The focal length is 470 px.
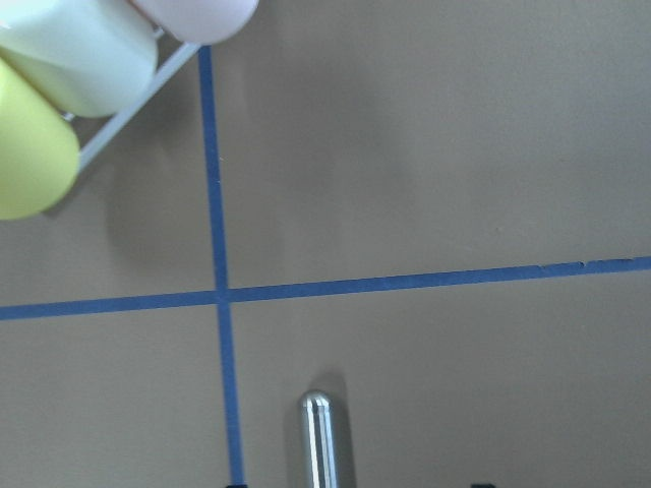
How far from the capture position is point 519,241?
0.35 meters

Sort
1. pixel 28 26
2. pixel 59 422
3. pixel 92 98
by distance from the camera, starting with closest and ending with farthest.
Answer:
1. pixel 28 26
2. pixel 92 98
3. pixel 59 422

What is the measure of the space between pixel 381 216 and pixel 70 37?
21.9cm

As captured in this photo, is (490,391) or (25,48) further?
(490,391)

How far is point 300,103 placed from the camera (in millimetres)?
352

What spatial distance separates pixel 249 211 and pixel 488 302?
0.613ft

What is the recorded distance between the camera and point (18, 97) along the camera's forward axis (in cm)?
21.1

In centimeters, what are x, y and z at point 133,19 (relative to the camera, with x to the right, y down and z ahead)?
(-10.1, -11.9, 24.8)

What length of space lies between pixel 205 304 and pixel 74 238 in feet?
0.35

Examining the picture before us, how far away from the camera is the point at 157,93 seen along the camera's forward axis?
0.35 metres

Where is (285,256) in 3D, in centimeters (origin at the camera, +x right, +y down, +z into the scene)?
(-3.0, 0.7, 34.7)

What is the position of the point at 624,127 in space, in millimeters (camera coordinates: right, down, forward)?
(223, -89, 353)

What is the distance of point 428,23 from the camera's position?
1.170ft

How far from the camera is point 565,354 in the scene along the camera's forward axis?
0.34 metres

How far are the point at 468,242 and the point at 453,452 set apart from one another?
15.2cm

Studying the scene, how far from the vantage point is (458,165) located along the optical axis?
351 mm

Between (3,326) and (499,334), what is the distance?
0.36 m

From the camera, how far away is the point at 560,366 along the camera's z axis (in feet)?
1.13

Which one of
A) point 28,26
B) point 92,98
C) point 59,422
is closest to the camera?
point 28,26

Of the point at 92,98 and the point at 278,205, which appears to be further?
the point at 278,205

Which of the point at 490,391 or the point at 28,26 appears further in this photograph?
the point at 490,391

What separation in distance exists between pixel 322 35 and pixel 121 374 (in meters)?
0.29

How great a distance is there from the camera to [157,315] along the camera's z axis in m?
0.34
